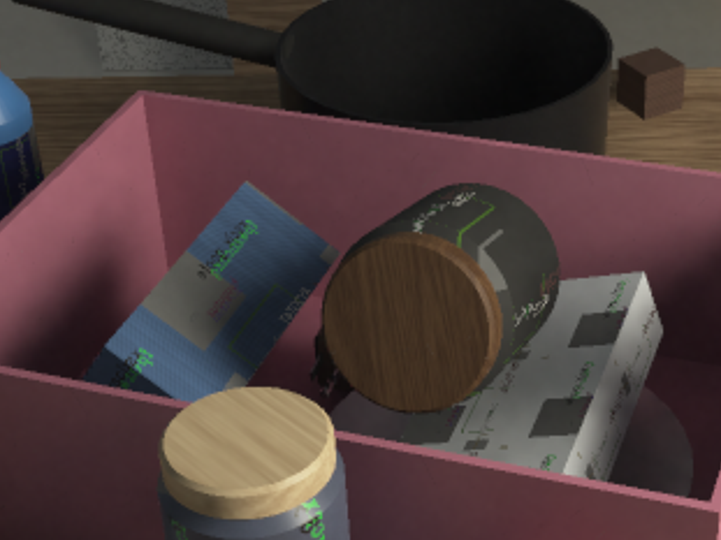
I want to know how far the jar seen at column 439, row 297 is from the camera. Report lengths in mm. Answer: Approx. 702 mm.
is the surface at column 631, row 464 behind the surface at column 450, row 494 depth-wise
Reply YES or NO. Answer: YES.
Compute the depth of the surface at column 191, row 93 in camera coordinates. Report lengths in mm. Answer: Approx. 1216 mm.
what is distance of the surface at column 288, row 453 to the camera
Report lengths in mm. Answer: Approx. 622 mm.
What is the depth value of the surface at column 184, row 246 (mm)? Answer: Approx. 996 mm.
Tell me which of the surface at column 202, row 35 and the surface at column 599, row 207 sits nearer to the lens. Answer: The surface at column 599, row 207.
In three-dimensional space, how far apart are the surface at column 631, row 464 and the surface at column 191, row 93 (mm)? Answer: Approx. 520 mm.
